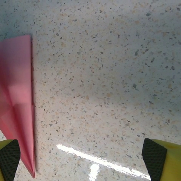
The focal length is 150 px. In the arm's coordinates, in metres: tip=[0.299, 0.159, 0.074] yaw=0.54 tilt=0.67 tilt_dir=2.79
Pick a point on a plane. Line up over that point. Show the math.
Plane: pixel (14, 109)
Spot straight below the gripper: (110, 127)
Gap right in the image ≈ -0.138 m
Gap up in the image ≈ 0.016 m
Image right, in the arm's axes = (cos(yaw), sin(yaw)) = (cos(0.54), sin(0.54)) = (0.858, 0.514)
Image up, in the arm's axes = (-sin(yaw), cos(yaw)) = (-0.514, 0.858)
Move = gap right × image right + gap up × image up = -0.138 × (0.858, 0.514) + 0.016 × (-0.514, 0.858) = (-0.127, -0.057) m
Goal = tip + move = (0.299, 0.159) + (-0.127, -0.057) = (0.172, 0.102) m
Length of the move = √((-0.127)² + (-0.057)²) = 0.139 m
Already lined up (within 0.02 m)? 0.139 ≥ 0.02, so no
